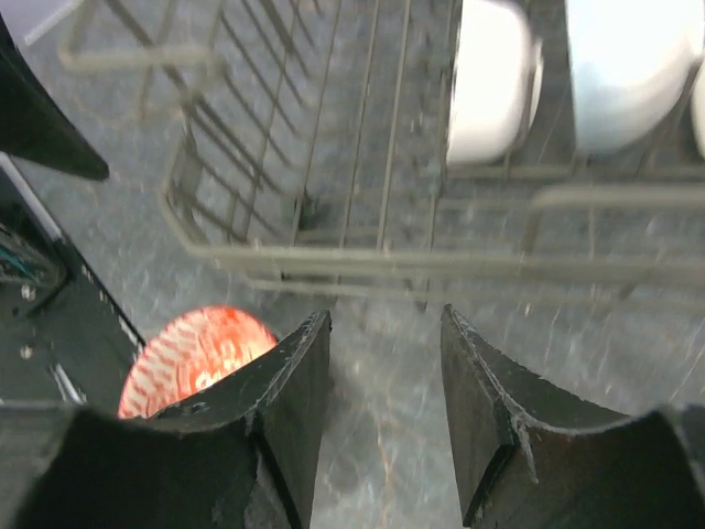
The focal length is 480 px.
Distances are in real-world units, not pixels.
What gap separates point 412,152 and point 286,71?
166 mm

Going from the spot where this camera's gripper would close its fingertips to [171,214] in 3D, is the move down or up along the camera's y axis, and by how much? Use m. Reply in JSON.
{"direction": "up", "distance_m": 0.042}

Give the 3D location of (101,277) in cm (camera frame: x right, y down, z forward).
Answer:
(-22.1, 1.1, 43.9)

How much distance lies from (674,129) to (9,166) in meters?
0.624

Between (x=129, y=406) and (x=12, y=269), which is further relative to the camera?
(x=129, y=406)

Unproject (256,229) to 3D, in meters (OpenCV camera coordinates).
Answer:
(-0.081, -0.030, 0.415)

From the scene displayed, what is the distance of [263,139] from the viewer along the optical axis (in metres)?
0.438

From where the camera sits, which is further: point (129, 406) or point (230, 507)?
point (129, 406)

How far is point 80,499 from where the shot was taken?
35 millimetres

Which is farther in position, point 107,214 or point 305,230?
point 107,214

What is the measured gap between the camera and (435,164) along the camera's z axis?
0.390 meters

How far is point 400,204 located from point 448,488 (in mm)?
212

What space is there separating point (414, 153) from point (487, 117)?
127mm

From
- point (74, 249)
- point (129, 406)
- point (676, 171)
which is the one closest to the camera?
point (129, 406)

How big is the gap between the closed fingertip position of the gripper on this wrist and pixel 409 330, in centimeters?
20.3

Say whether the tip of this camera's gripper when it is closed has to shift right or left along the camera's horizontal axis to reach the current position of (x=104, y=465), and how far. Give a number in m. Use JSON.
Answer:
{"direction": "left", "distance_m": 0.029}

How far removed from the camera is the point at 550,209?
35.0 centimetres

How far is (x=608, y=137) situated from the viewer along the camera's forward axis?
0.840 ft

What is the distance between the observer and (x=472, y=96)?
27.3cm

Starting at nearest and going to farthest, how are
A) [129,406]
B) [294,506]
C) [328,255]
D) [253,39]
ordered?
[294,506]
[328,255]
[129,406]
[253,39]

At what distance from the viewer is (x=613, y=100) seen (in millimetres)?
237

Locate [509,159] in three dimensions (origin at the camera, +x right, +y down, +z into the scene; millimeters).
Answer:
(126, -84, 372)

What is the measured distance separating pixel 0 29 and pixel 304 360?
0.912 feet

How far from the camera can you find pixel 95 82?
21.15 inches

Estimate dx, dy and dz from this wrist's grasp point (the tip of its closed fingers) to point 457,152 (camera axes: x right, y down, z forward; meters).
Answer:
(0.059, -0.091, 0.159)

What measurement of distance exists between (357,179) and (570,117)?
0.182 metres

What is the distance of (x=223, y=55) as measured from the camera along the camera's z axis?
499 mm
